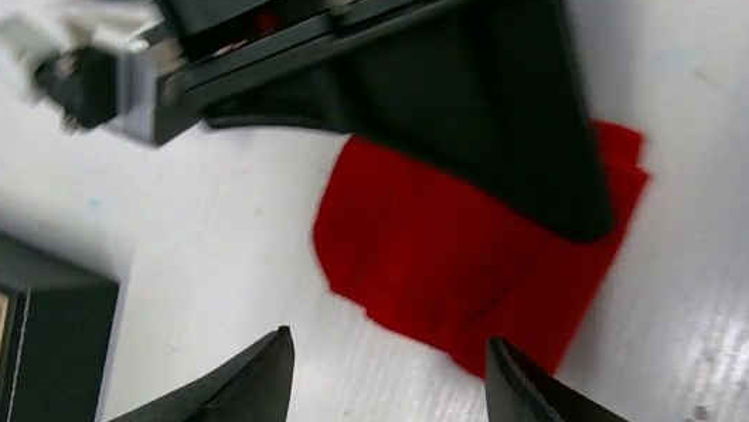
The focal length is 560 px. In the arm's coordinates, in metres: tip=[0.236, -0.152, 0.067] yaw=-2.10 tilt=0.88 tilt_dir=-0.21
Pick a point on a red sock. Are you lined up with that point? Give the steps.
Red sock: pixel (450, 269)
Spot straight below the gripper: (450, 320)
Gap right in the image: about 0.001 m
Gap up in the image: about 0.019 m
Image right, in the arm's axes = (cos(yaw), sin(yaw)) = (cos(-2.10), sin(-2.10)) = (-0.505, -0.863)
Image up, in the arm's axes = (-sin(yaw), cos(yaw)) = (0.863, -0.505)
Move = gap right * image right + gap up * image up = 0.001 * (-0.505, -0.863) + 0.019 * (0.863, -0.505) = (0.016, -0.010) m
Target = tip + move = (0.236, -0.152) + (0.016, -0.010) = (0.252, -0.162) m
Length of the move = sqrt(0.016^2 + (-0.010)^2) = 0.019 m
Lined up (within 0.02 m)? 0.019 < 0.02, so yes
